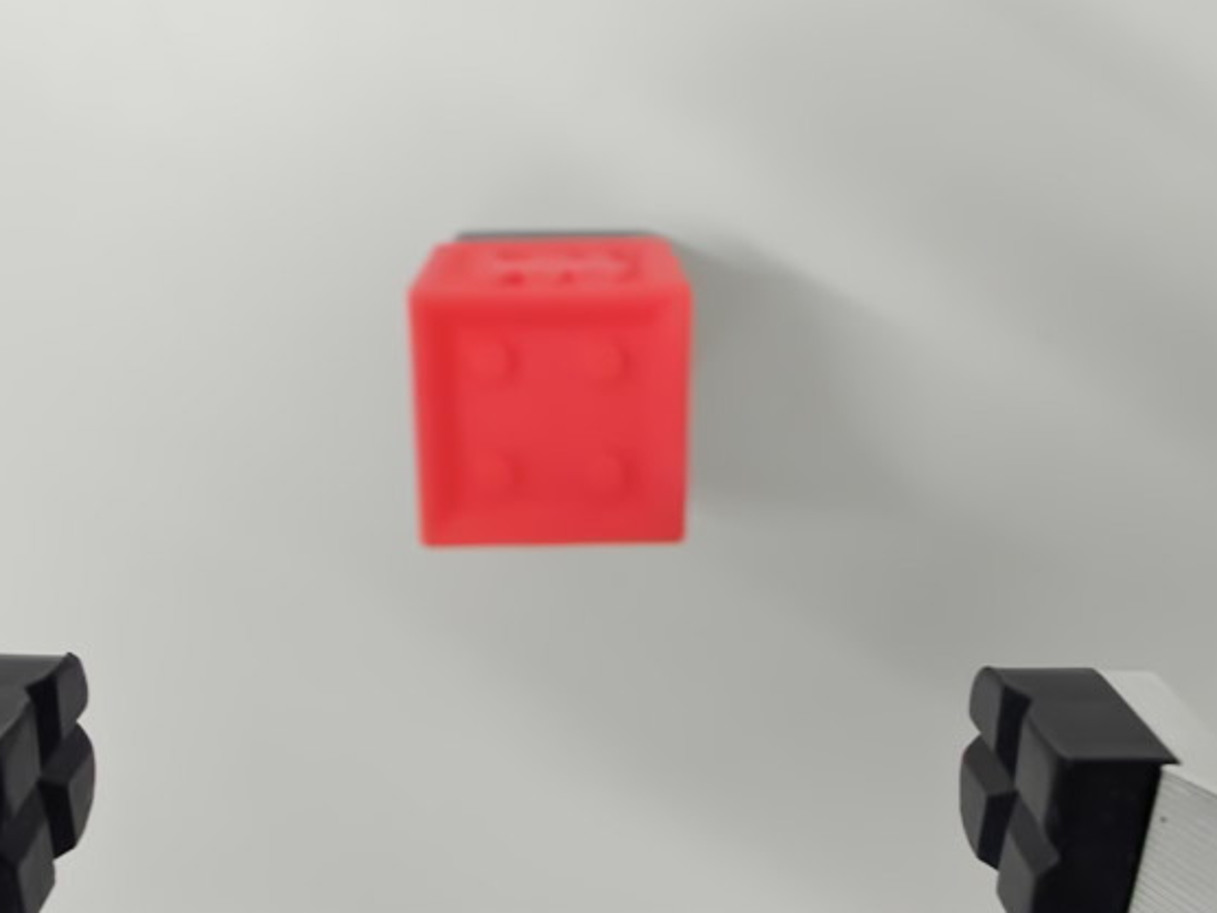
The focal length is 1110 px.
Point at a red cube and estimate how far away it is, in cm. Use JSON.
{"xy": [548, 340], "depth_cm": 21.2}
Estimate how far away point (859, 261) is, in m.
0.31
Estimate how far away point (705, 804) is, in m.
0.36
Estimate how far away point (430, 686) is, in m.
0.35
